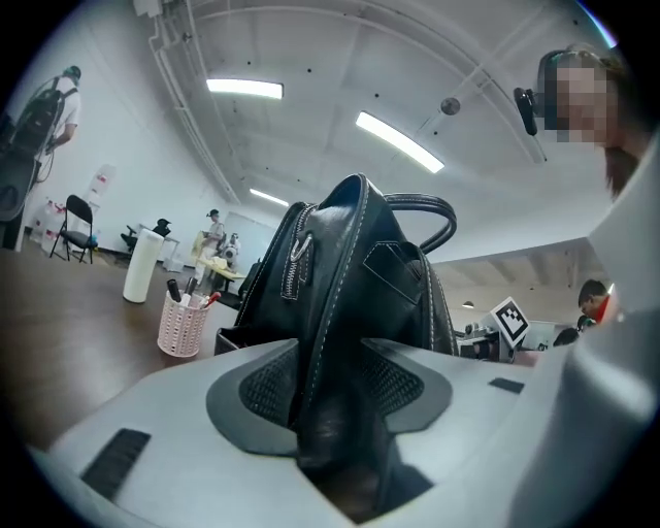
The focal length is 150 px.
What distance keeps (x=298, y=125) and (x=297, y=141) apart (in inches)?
18.89

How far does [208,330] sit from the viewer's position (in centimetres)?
37.1

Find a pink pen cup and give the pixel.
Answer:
(184,328)

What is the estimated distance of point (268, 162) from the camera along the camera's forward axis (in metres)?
3.982

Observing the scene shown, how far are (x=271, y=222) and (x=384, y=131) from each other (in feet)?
15.857

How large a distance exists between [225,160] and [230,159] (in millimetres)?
165

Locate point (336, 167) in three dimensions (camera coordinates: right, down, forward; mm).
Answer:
(153, -2409, 3546)

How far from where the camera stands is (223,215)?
4.769 meters

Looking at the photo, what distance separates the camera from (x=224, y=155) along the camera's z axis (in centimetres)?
312.0

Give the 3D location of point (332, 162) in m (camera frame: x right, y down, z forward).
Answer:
(0.048, -2.465, 3.407)

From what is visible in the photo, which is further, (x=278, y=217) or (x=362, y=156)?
(x=278, y=217)

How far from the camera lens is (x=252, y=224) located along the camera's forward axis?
514.9 cm

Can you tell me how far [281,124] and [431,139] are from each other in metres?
3.006

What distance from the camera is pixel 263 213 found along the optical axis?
210.65 inches

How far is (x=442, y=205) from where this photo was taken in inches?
5.24

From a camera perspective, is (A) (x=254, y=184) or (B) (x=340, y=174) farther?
(A) (x=254, y=184)

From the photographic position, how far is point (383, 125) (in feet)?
4.582

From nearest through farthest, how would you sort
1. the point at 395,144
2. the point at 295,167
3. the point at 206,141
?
the point at 395,144 < the point at 206,141 < the point at 295,167
